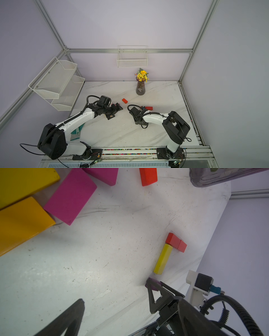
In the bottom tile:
Estimate the left/right move needed to align the gripper with the yellow block located at (22, 182). Use a full sentence.

For the fingers to line up with the yellow block located at (22, 182), the hand should shift 10.1 cm to the left.

Estimate the left/right move needed to align the gripper with the orange block located at (22, 223). Use a full sentence.

For the fingers to line up with the orange block located at (22, 223), the hand should shift 11.0 cm to the left.

Please tell me the depth of the orange block located at (22, 223) as seen from the camera. Use a full sentence.

From the viewpoint of this photo, the orange block located at (22, 223) is 9.3 cm away.

How far should I advance the hand so its fingertips are level with the yellow block located at (22, 182)? Use a full sentence.

Along the gripper's pointing direction, the yellow block located at (22, 182) lies ahead of the fingertips by 4.1 cm.

As the gripper's camera sees it, which way, up or down, to aim at the orange block located at (22, 223)? Use a full sentence.

In the wrist camera frame, the gripper points at the orange block located at (22, 223) by going up.

